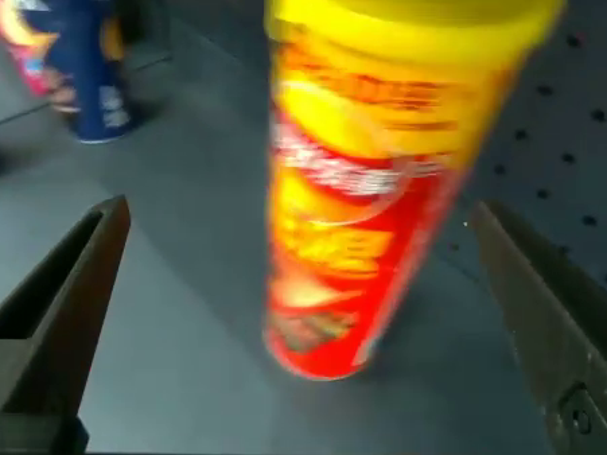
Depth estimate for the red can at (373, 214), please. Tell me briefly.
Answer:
The camera sees the red can at (373, 214) at a depth of 142 millimetres.
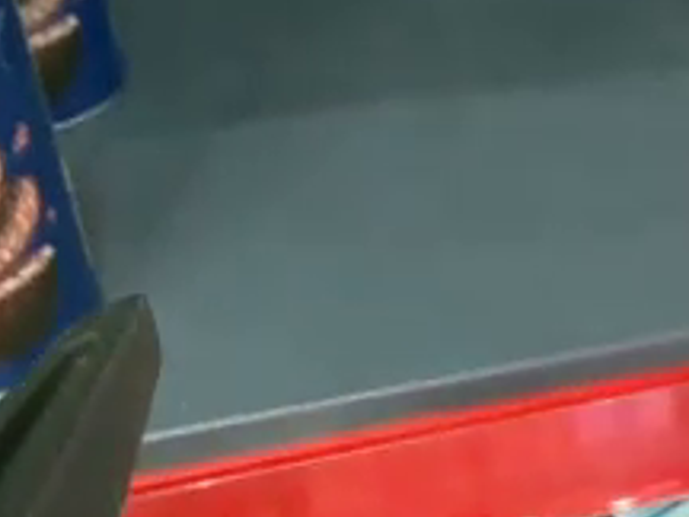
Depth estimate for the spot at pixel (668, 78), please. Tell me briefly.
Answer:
The camera sees the spot at pixel (668, 78) at a depth of 389 millimetres.
